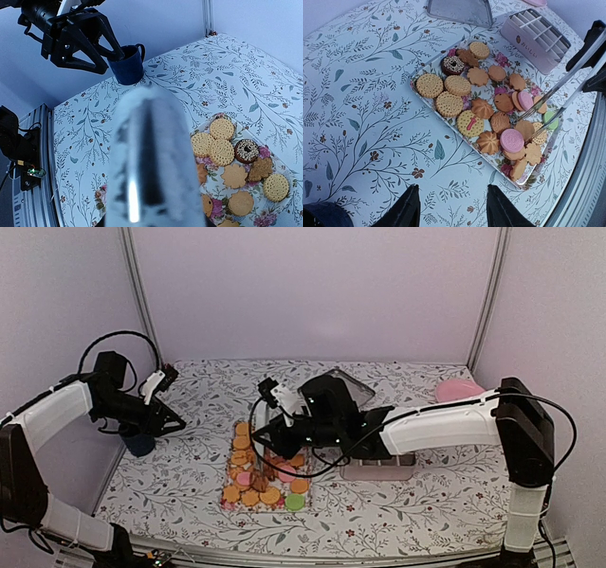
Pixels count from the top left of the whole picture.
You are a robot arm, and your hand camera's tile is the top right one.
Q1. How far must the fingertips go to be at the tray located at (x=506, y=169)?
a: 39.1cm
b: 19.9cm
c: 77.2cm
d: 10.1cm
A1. b

